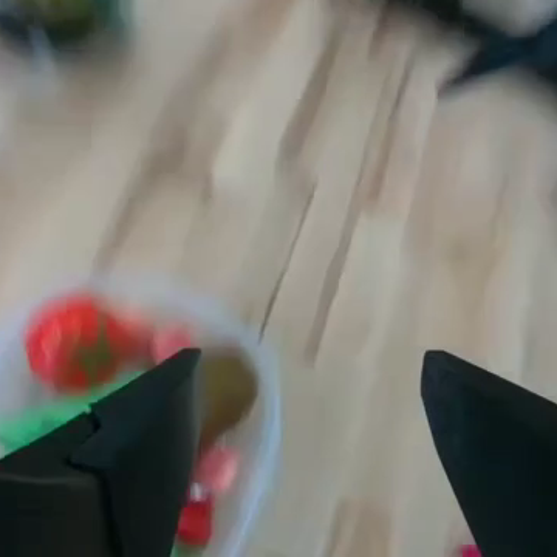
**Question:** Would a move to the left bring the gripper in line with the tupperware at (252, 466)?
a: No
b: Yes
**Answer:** b: Yes

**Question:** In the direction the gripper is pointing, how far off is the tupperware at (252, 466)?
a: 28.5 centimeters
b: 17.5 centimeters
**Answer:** b: 17.5 centimeters

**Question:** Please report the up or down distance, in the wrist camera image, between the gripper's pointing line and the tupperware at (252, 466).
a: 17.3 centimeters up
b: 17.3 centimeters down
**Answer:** b: 17.3 centimeters down

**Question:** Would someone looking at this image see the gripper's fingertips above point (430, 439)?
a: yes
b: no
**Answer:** a: yes

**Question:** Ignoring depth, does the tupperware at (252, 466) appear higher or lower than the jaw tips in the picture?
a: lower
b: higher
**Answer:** a: lower

